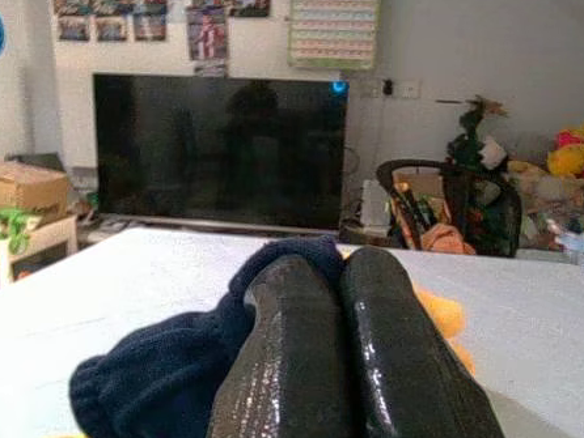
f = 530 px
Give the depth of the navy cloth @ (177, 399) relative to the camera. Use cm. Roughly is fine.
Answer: 11 centimetres.
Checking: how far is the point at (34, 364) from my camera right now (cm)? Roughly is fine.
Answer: The point at (34, 364) sits about 44 centimetres away.
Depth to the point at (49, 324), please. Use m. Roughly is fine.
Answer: Somewhere near 0.52 metres.
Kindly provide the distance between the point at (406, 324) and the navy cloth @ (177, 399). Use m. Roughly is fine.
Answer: Somewhere around 0.06 metres.
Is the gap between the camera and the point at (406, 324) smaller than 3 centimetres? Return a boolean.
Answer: False
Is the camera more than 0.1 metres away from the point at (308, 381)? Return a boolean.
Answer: False
